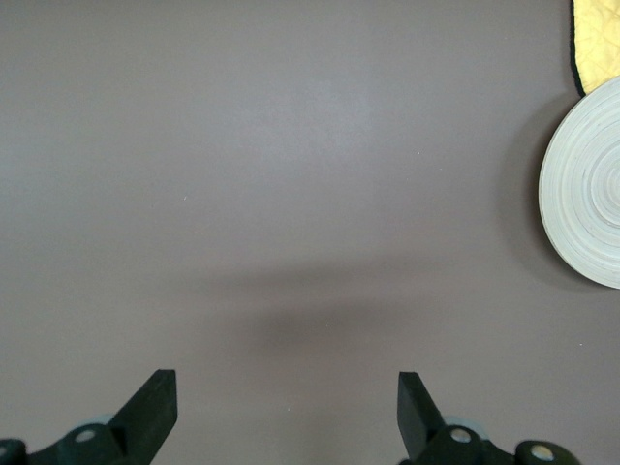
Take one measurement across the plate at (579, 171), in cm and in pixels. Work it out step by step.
Real size ≈ 23.3 cm
Opposite edges: (579, 102), (579, 272)
Size in pixels = 272 − 102 = 170 px
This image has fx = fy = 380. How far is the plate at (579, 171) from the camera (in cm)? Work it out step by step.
Distance = focal length × real size ÷ size in pixels = 380 × 23.3 ÷ 170 = 52.1 cm
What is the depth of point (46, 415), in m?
0.590
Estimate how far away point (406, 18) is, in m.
0.508
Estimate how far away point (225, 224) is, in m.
0.547
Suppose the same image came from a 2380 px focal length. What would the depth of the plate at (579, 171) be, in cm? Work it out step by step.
Distance = focal length × real size ÷ size in pixels = 2380 × 23.3 ÷ 170 = 326.2 cm
